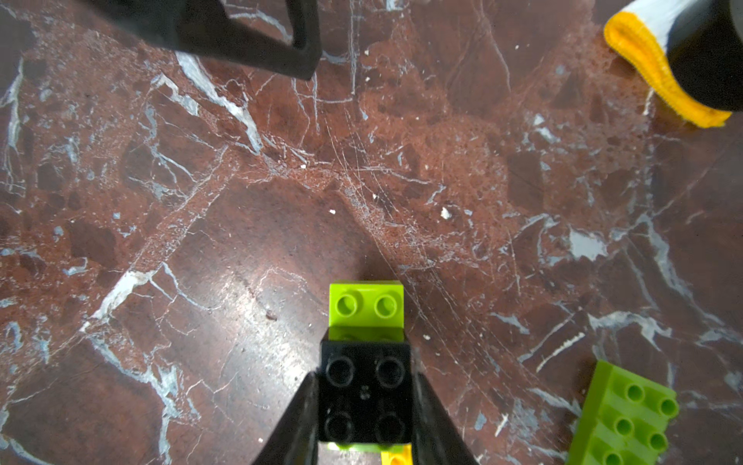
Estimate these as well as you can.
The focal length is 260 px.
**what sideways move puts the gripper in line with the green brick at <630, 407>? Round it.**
right: 13 centimetres

